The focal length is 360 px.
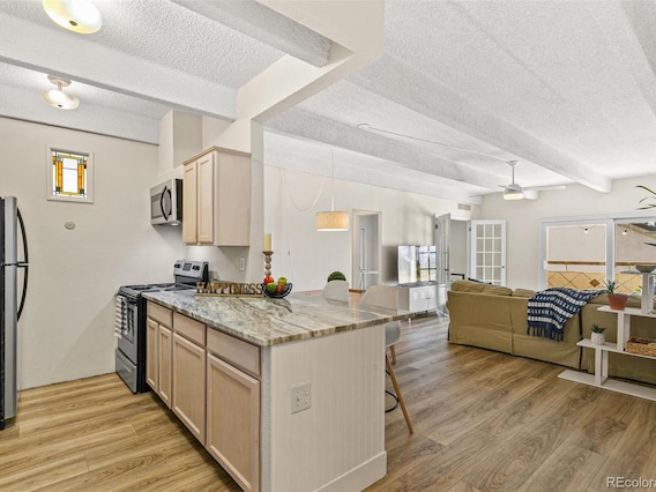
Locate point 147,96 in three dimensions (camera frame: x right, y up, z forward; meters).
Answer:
(-1.34, 1.11, 2.61)

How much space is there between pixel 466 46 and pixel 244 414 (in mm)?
2610

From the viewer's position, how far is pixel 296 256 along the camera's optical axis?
5.37m

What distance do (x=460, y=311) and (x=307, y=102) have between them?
3235mm

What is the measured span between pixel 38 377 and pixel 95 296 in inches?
32.9

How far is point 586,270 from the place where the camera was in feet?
25.6

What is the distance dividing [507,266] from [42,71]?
8.82 meters

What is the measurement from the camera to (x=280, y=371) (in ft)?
5.35

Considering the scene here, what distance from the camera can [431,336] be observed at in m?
5.27

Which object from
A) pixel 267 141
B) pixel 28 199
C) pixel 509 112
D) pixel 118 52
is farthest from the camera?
pixel 267 141

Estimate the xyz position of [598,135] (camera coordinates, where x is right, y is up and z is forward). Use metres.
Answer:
(3.23, 1.32, 4.46)

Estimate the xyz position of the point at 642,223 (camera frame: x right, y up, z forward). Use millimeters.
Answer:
(5858, 420, 6998)

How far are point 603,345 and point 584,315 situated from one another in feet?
1.41

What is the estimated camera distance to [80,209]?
3.41 metres

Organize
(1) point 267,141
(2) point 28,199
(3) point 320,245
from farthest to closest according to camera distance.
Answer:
(3) point 320,245
(1) point 267,141
(2) point 28,199

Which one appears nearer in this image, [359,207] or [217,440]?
[217,440]

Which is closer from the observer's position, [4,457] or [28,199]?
[4,457]

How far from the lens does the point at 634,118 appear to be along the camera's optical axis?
3910 millimetres

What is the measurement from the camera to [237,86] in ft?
9.94

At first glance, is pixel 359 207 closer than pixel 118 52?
No

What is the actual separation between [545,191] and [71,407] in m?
8.96

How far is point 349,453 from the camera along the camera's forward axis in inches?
74.7

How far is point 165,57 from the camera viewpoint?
253cm
